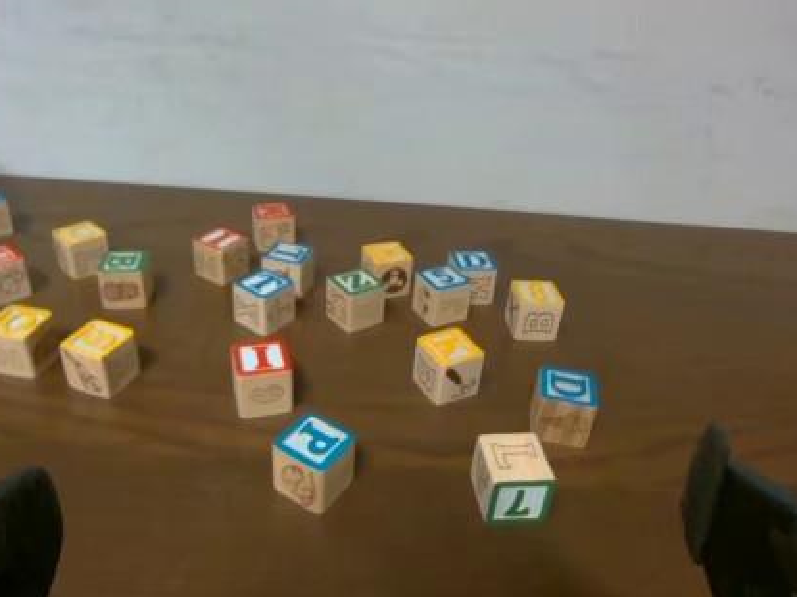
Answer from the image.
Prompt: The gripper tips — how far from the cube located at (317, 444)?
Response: 20.2 cm

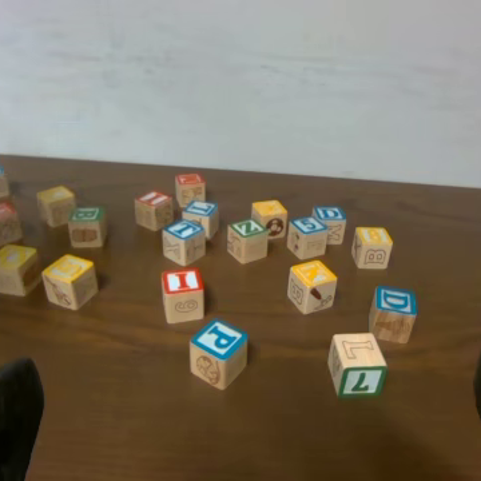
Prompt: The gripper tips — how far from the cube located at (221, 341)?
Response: 20.2 cm

